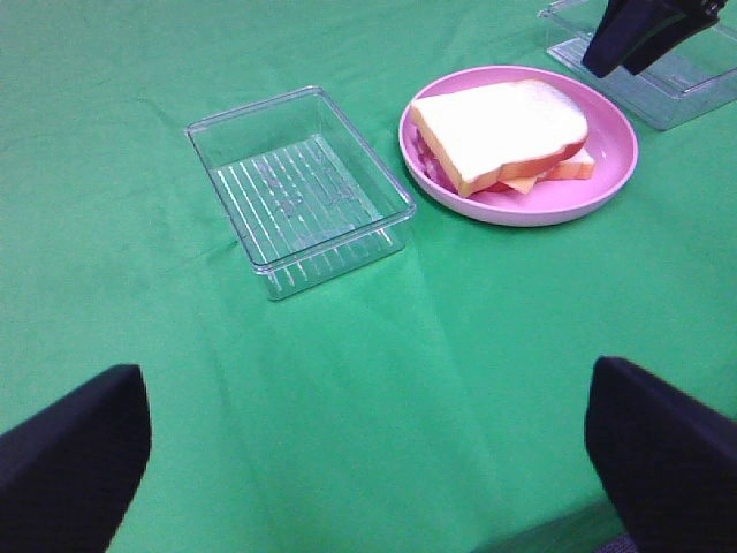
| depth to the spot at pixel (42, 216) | 20 inches |
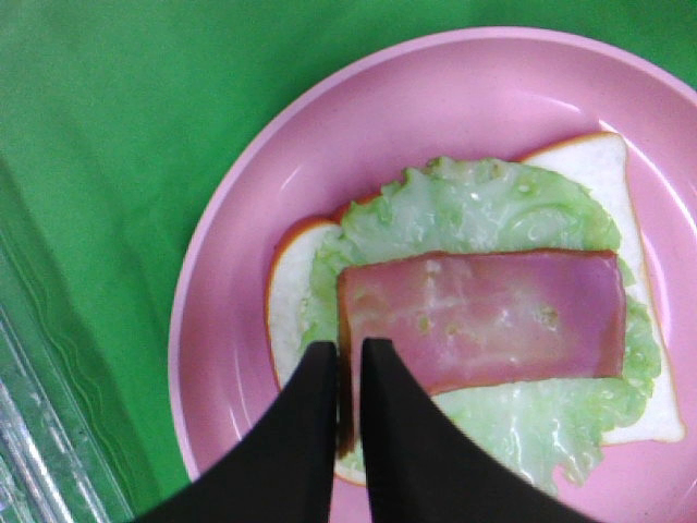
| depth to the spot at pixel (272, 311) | 7 inches |
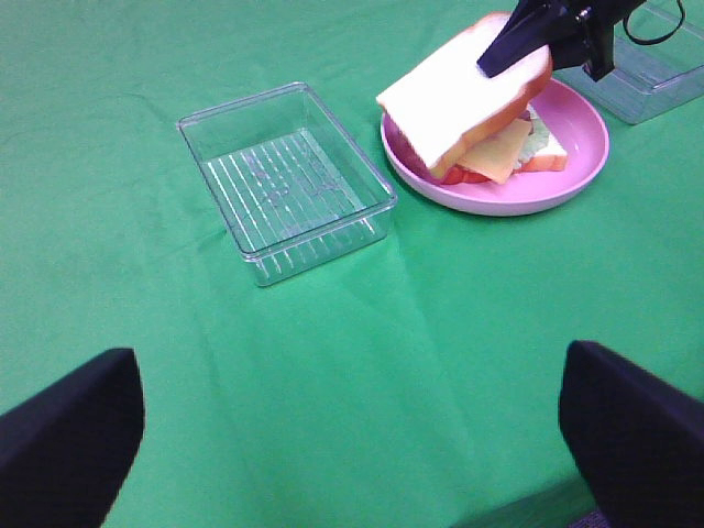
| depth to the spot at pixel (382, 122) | 20 inches |
